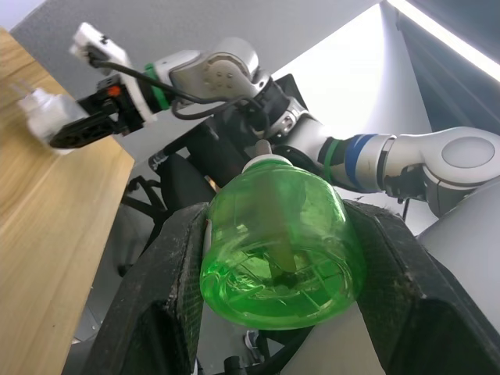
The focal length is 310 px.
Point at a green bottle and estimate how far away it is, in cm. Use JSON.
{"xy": [283, 267], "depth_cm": 7.3}
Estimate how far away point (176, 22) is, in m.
0.693
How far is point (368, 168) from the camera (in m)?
0.333
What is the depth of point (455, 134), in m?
0.287
